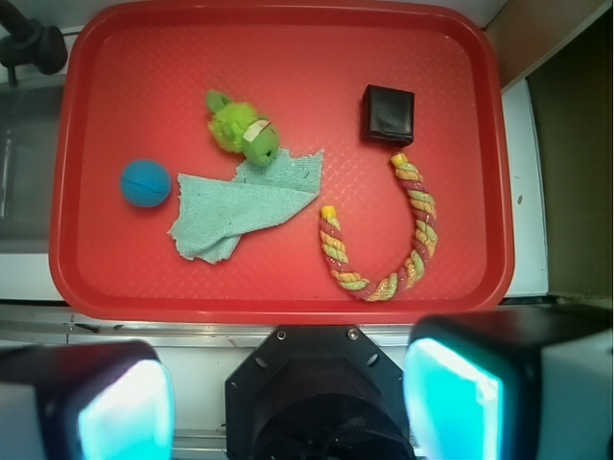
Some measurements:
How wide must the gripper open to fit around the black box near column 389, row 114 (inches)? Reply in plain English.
To fit around the black box near column 389, row 114, the fingers should spread 1.7 inches.
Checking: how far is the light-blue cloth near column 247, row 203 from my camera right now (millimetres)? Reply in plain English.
Relative to the camera, the light-blue cloth near column 247, row 203 sits at a depth of 264 millimetres.
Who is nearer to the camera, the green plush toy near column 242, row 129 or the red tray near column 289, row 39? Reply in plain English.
The green plush toy near column 242, row 129 and the red tray near column 289, row 39 differ in depth, and the closer of them is the green plush toy.
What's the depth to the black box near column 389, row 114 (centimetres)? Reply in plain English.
The distance from the camera to the black box near column 389, row 114 is 26.3 centimetres.
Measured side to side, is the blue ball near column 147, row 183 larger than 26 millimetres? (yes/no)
yes
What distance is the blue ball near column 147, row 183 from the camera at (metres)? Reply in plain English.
The blue ball near column 147, row 183 has a depth from the camera of 0.250 metres.
